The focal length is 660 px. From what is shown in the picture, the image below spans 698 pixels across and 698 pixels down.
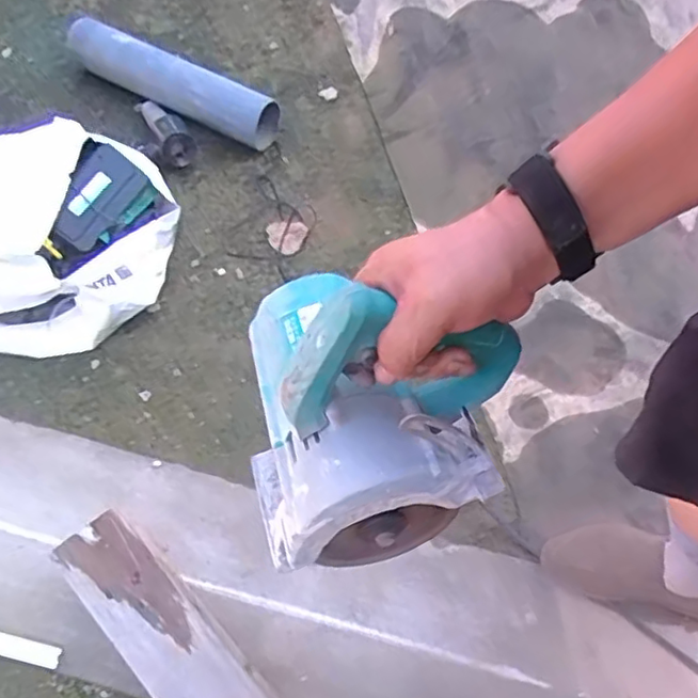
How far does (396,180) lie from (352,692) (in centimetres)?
83.3

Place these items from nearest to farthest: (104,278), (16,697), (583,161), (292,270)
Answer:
(583,161) < (16,697) < (104,278) < (292,270)

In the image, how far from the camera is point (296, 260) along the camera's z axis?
3.675ft

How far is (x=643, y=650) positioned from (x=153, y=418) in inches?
28.79

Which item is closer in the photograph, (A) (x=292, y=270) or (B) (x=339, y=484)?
(B) (x=339, y=484)

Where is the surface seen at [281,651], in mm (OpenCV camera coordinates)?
(-84, 379, 805)

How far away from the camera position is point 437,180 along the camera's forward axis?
47.43 inches

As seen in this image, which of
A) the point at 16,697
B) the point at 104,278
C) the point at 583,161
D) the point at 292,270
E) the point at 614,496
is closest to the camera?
the point at 583,161

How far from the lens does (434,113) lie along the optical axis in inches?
50.13

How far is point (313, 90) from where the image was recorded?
51.68 inches

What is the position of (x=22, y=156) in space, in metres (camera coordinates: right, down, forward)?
(-0.478, -0.279, 1.036)

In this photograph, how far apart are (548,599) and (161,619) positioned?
1.564ft

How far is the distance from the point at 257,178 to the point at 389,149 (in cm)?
24.4

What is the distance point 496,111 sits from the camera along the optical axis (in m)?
1.265

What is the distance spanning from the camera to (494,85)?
1.298m

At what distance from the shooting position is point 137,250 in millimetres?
1033

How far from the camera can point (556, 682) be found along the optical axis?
778mm

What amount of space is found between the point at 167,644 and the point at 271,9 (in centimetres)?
118.9

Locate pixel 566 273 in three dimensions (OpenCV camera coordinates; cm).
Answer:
(12.7, -4.3, 38.8)

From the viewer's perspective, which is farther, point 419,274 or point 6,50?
point 6,50

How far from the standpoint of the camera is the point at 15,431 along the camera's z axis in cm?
95.9

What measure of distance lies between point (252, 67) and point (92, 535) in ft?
3.101

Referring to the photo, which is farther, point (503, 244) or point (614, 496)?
point (614, 496)
